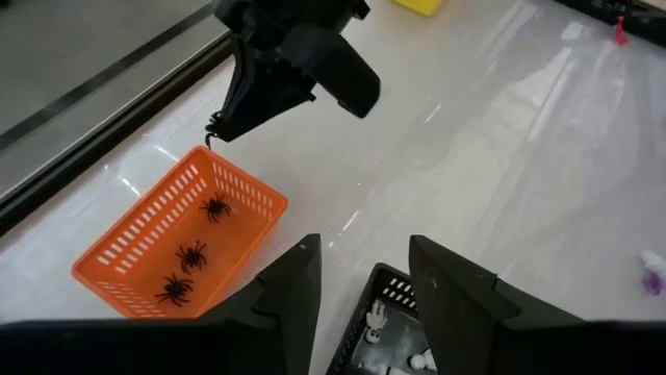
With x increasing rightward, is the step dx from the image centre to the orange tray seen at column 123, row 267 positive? no
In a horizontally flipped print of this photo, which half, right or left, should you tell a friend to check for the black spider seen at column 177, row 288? right
